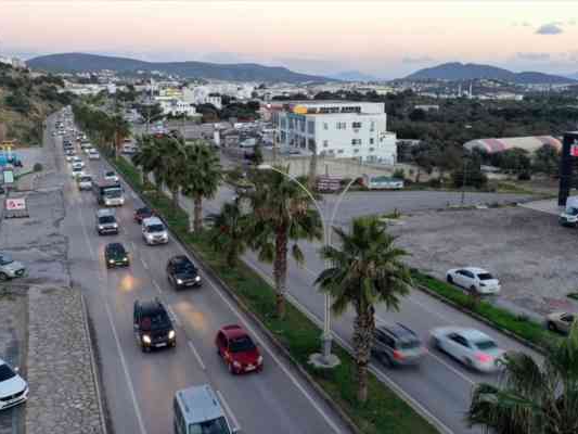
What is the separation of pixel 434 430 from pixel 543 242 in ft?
98.3

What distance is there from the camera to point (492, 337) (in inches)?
1005

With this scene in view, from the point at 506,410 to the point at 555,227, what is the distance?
42189 millimetres

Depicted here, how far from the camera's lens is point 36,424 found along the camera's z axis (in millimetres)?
18168

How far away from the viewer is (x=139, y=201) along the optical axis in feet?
197

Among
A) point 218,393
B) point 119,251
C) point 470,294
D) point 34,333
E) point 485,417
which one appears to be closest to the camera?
point 485,417

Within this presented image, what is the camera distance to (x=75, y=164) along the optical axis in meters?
78.8

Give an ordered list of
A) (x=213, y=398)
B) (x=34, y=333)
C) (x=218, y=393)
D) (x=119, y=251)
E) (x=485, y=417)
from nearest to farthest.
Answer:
(x=485, y=417)
(x=213, y=398)
(x=218, y=393)
(x=34, y=333)
(x=119, y=251)

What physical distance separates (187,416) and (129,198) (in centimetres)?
4833

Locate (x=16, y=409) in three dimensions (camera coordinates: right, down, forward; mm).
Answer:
(-9092, 6438, 19471)

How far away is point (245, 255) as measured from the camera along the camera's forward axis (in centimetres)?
3891

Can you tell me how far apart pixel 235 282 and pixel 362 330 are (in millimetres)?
14657

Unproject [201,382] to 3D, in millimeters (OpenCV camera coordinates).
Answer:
(-3261, 6153, 21363)

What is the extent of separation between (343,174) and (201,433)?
65.2 meters

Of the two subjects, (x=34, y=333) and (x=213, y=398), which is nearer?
(x=213, y=398)

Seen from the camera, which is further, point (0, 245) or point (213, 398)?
point (0, 245)

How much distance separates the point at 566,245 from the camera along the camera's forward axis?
42.0 m

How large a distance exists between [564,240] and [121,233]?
114ft

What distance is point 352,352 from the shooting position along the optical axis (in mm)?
23797

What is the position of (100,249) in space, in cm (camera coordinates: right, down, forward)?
(-1336, 227, 4102)

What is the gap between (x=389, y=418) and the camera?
714 inches

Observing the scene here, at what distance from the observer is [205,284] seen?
108 feet
